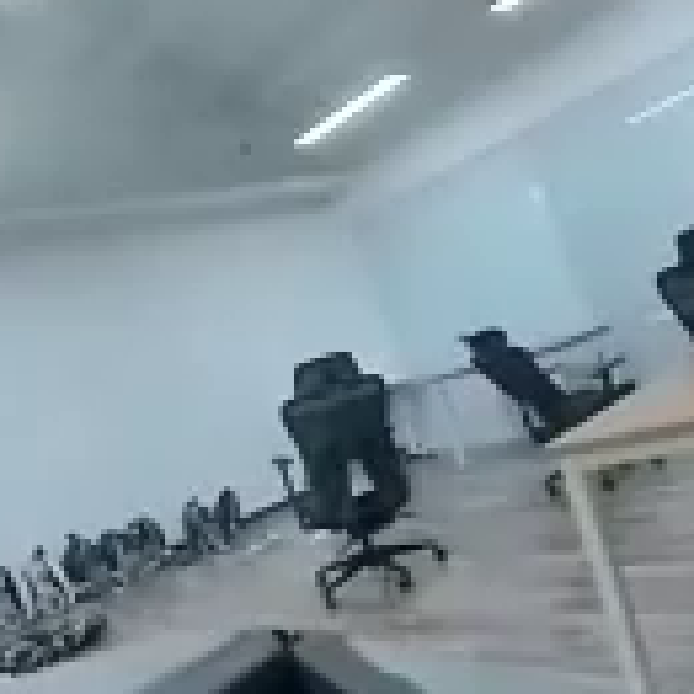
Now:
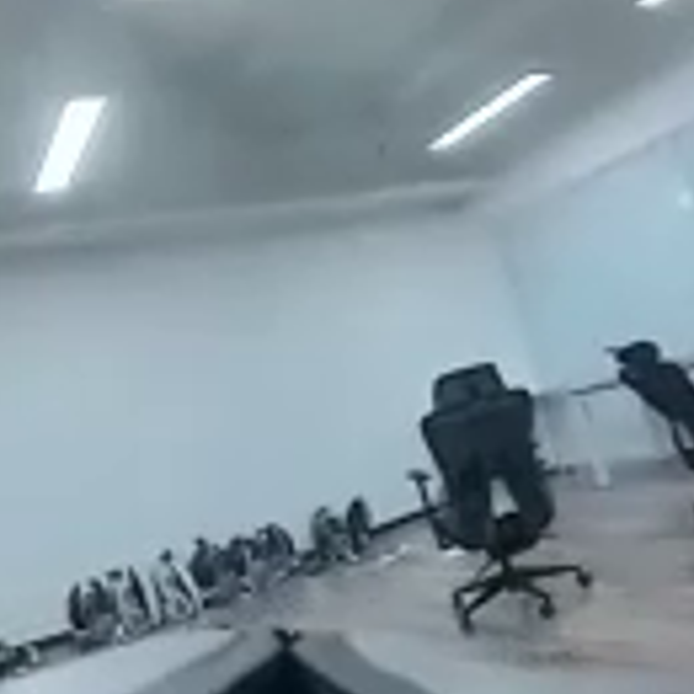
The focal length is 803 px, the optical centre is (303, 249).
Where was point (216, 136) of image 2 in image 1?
[81, 134]
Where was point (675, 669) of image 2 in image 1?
[520, 630]
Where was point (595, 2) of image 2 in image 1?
[452, 7]
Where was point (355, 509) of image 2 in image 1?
[224, 500]
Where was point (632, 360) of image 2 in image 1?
[482, 346]
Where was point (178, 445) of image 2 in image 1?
[49, 441]
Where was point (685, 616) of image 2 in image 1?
[533, 582]
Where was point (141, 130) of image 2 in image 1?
[7, 128]
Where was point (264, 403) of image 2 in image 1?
[133, 397]
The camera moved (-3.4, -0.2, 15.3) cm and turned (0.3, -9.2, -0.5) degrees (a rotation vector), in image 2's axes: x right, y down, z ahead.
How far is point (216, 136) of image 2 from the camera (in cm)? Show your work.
Match in image 1: (81, 134)
Lens distortion: small
Without the rotation = (81, 134) rotated by (-0.3, 9.2, 0.5) degrees = (216, 140)
Disparity in y = 140 - 136 = 4 px, too small to triangulate
Estimated depth ≈ 591.0 cm
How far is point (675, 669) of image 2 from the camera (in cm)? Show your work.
Match in image 1: (520, 630)
Lens distortion: too large to triangulate
Estimated depth ≈ 227.1 cm
